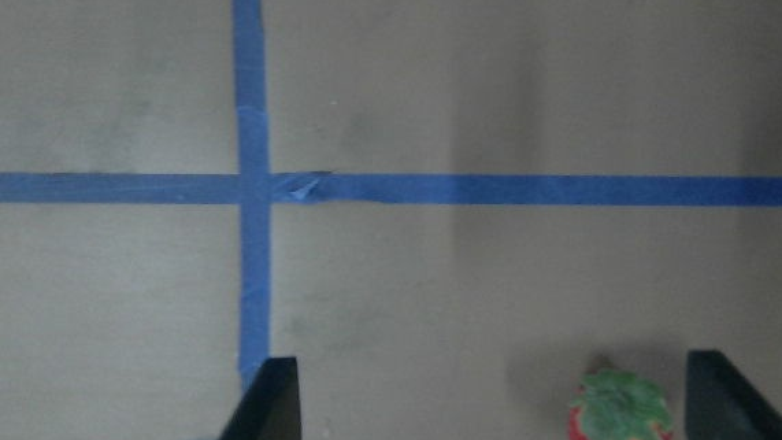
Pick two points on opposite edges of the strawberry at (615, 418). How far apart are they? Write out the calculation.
Real size: about 3.0 cm
Edge pixels: (570, 418), (670, 418)
Size in the image = 670 - 570 = 100 px
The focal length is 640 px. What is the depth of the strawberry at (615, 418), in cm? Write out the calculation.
Depth = focal length * real size / size in the image = 640 * 3.0 / 100 = 19.2 cm
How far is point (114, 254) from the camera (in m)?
0.21
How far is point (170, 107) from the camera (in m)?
0.20
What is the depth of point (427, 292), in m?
0.21
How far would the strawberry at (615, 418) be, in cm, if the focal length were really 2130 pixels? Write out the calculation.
Depth = focal length * real size / size in the image = 2130 * 3.0 / 100 = 63.9 cm
